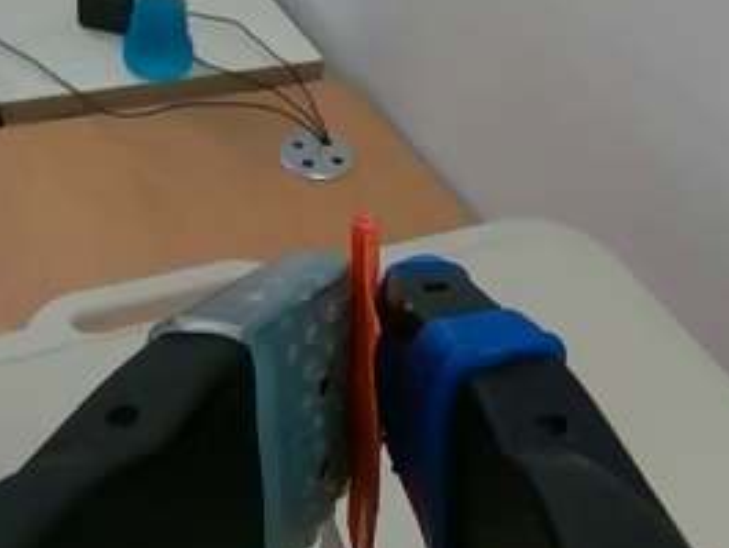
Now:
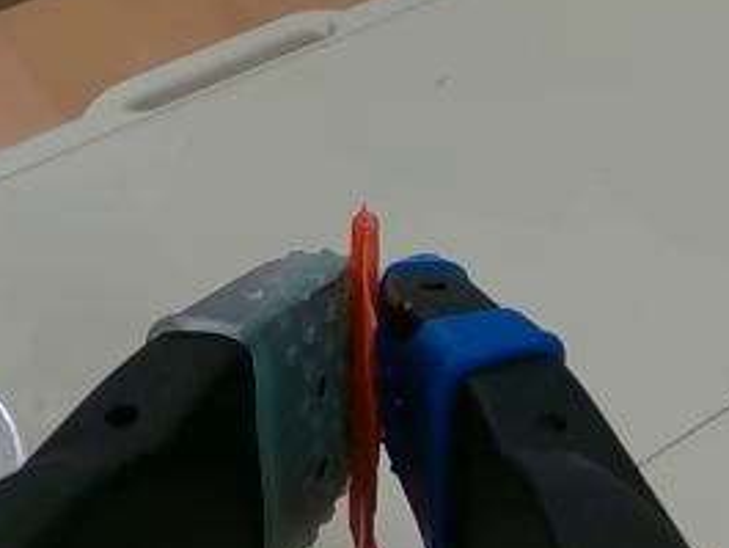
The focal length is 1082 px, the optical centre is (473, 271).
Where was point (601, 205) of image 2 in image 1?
hidden
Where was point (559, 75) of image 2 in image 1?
hidden
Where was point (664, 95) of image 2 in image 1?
hidden
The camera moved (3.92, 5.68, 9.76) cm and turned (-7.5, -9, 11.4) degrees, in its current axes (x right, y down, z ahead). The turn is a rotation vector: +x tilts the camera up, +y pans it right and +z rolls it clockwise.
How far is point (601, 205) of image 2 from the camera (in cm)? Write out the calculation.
Match in image 1: hidden, so can't triangulate
Depth by eye ≈ 42.8 cm
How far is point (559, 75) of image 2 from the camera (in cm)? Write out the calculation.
Match in image 1: hidden, so can't triangulate
Depth by eye ≈ 47.7 cm
